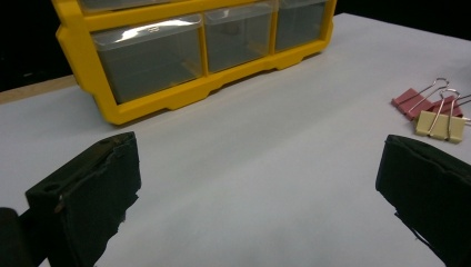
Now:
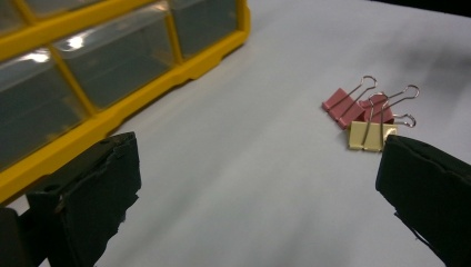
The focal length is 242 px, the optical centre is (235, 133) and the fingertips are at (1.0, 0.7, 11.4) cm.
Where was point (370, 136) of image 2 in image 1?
[437, 125]
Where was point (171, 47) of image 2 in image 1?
[269, 38]
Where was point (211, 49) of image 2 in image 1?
[297, 48]
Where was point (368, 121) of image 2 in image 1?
[436, 113]
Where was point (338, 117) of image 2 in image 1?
[407, 110]
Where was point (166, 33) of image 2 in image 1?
[268, 26]
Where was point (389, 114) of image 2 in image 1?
[458, 111]
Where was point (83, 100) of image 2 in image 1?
[204, 61]
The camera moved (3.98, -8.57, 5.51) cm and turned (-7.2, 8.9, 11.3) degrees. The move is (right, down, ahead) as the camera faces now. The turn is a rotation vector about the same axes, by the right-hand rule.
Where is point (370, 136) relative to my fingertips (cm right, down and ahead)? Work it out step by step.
Same point in image 1: (437, 125)
Lens distortion: small
With the camera's turn undone = (437, 125) rotated by (7.2, -8.9, -11.3) degrees = (376, 64)
Parallax in y = 64 - 136 = -72 px
Pixels from centre = 64 - 133 = -69 px
Depth = (focal length · move down - pixels from centre · move ahead) / parallax = (242 · (-8.57) - (-69) · 5.51) / (-72) = (-2073.94 - (-380.19)) / (-72) = -1693.75 / (-72) = 23.5 cm
Right of the camera = (x - centre x) · depth / focal length = (370 - 235) · 23.5 / 242 = 13.1 cm
Down from the camera = (y - centre y) · depth / focal length = (136 - 133) · 23.5 / 242 = 0.3 cm
Offset = (right, down, depth) - fingertips = (13.1, 0.3, 23.5) - (1.0, 0.7, 11.4) = (12.1, -0.4, 12.1) cm
Between the fingers? no
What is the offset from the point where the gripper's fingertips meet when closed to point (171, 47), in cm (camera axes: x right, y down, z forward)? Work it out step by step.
Same point in image 1: (269, 38)
Lens distortion: small
With the camera's turn undone = (269, 38) rotated by (7.2, -8.9, -11.3) degrees = (209, 0)
Parallax in y = 0 - 47 = -47 px
Pixels from centre = 0 - 133 = -133 px
Depth = (focal length · move down - pixels from centre · move ahead) / parallax = (242 · (-8.57) - (-133) · 5.51) / (-47) = (-2073.94 - (-732.83)) / (-47) = -1341.11 / (-47) = 28.5 cm
Right of the camera = (x - centre x) · depth / focal length = (171 - 235) · 28.5 / 242 = -7.5 cm
Down from the camera = (y - centre y) · depth / focal length = (47 - 133) · 28.5 / 242 = -10.1 cm
Offset = (right, down, depth) - fingertips = (-7.5, -10.1, 28.5) - (1.0, 0.7, 11.4) = (-8.5, -10.8, 17.1) cm
Between the fingers? no
